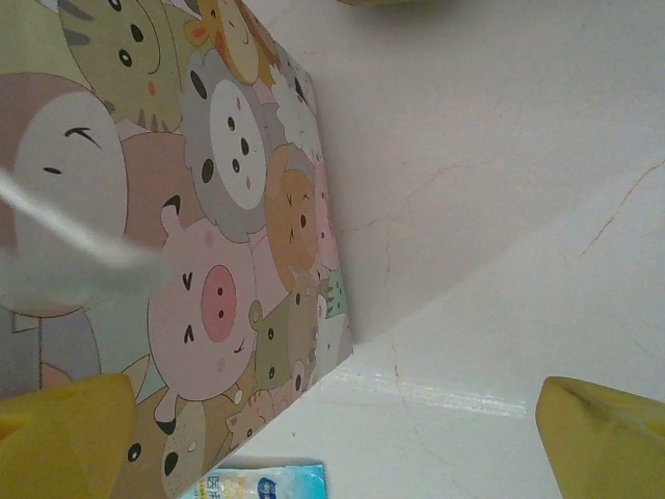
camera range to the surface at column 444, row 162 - 10.8 inches
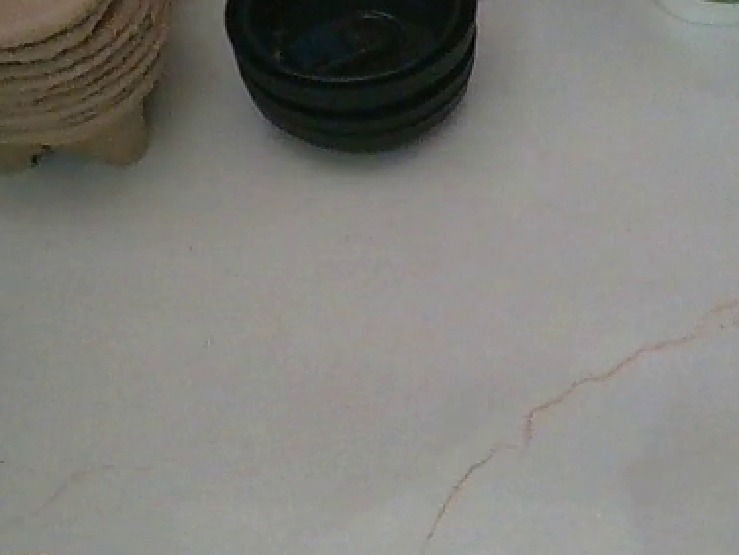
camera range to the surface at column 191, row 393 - 9.9 inches
